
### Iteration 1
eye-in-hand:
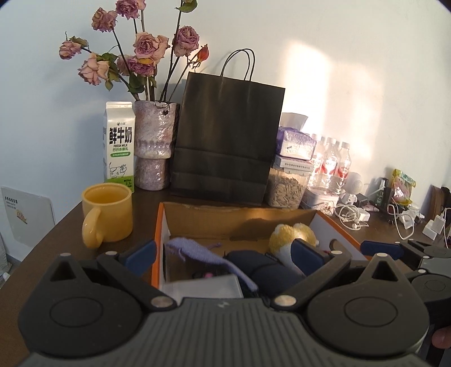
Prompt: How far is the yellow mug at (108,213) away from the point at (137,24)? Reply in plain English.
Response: The actual distance between the yellow mug at (108,213) and the point at (137,24) is close to 58.3 cm.

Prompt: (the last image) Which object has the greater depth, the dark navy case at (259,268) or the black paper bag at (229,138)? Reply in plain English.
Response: Of the pair the dark navy case at (259,268) and the black paper bag at (229,138), the one farther out is the black paper bag.

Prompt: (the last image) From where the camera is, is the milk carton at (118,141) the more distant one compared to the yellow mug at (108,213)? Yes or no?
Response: Yes.


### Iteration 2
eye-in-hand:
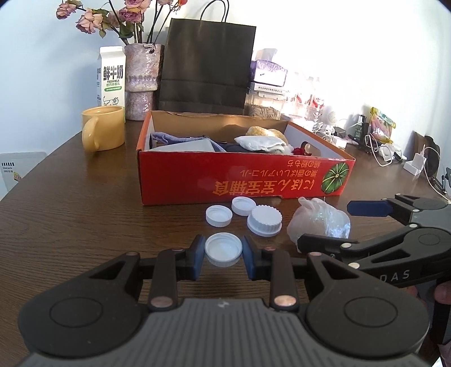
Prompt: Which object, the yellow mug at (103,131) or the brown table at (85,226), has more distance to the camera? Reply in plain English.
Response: Seen from the camera, of the yellow mug at (103,131) and the brown table at (85,226) the further one is the yellow mug.

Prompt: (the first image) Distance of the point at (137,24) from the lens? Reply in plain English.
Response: The distance between the lens and the point at (137,24) is 46.8 cm.

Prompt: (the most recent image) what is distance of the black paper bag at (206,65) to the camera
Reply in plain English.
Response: The black paper bag at (206,65) has a depth from the camera of 53.2 cm.


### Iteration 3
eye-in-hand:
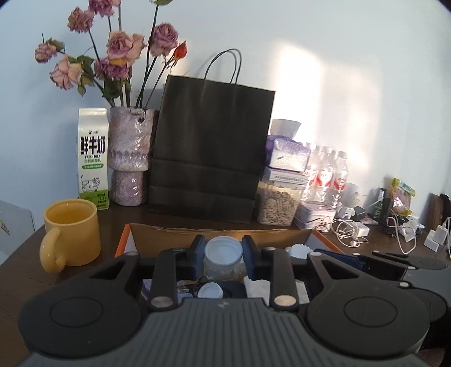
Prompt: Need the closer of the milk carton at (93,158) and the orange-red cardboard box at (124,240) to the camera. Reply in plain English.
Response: Of the milk carton at (93,158) and the orange-red cardboard box at (124,240), the camera is closer to the orange-red cardboard box.

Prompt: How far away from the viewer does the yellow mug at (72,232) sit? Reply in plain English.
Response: The yellow mug at (72,232) is at a depth of 23.5 cm.

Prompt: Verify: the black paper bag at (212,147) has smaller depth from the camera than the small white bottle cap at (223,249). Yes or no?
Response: No.


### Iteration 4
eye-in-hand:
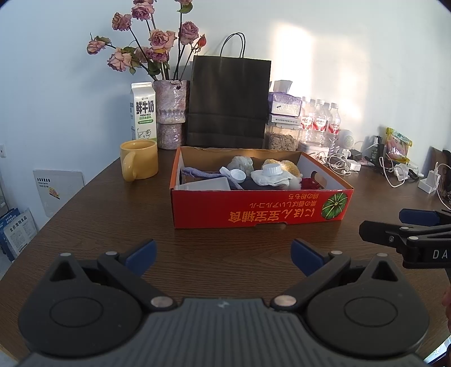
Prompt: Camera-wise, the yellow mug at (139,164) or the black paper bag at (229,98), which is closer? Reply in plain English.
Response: Looking at the yellow mug at (139,164) and the black paper bag at (229,98), the camera sits closer to the yellow mug.

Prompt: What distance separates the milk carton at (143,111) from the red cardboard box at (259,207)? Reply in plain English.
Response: The 3D distance between the milk carton at (143,111) and the red cardboard box at (259,207) comes to 48.4 cm.

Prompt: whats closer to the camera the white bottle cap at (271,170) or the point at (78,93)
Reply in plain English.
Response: In the depth comparison of the white bottle cap at (271,170) and the point at (78,93), the closer one is the white bottle cap at (271,170).

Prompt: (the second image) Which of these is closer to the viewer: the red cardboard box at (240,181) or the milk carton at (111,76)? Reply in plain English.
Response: In the depth comparison of the red cardboard box at (240,181) and the milk carton at (111,76), the closer one is the red cardboard box.

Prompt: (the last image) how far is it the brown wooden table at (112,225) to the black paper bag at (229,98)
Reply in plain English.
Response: Measured point to point, the brown wooden table at (112,225) and the black paper bag at (229,98) are 51.6 cm apart.

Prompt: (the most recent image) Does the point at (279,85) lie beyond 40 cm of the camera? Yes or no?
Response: Yes.

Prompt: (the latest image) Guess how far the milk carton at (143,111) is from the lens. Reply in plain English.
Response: The scene depth at the milk carton at (143,111) is 58.9 cm.

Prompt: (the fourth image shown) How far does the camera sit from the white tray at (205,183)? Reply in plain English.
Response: The distance between the lens and the white tray at (205,183) is 34.5 cm.

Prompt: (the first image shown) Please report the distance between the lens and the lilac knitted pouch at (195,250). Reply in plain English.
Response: The camera sees the lilac knitted pouch at (195,250) at a depth of 28.3 cm.

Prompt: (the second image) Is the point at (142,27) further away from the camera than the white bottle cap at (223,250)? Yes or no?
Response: Yes.

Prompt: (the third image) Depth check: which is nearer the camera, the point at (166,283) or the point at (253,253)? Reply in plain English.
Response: In the comparison between the point at (166,283) and the point at (253,253), the closer to the camera is the point at (166,283).

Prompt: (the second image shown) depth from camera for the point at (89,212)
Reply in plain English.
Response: The estimated depth of the point at (89,212) from the camera is 21.6 cm.

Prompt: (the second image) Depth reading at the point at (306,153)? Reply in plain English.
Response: Measured from the camera, the point at (306,153) is 40.0 cm away.

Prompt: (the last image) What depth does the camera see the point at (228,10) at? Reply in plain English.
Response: The picture puts the point at (228,10) at a depth of 56.8 cm.

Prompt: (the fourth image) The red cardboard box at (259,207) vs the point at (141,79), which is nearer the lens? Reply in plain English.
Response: The red cardboard box at (259,207) and the point at (141,79) differ in depth, and the closer of them is the red cardboard box at (259,207).

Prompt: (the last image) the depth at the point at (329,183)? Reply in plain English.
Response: The point at (329,183) sits 41.8 cm from the camera.

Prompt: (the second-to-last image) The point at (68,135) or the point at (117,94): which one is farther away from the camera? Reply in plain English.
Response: Checking the point at (68,135) against the point at (117,94), the farther from the camera turns out to be the point at (68,135).

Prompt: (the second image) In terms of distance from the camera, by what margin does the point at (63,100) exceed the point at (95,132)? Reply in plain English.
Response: The extra depth of the point at (63,100) over the point at (95,132) is 25.2 cm.

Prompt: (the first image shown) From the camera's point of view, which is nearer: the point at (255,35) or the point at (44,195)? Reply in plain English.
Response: Comparing the point at (255,35) and the point at (44,195), the smaller distance from the camera belongs to the point at (255,35).

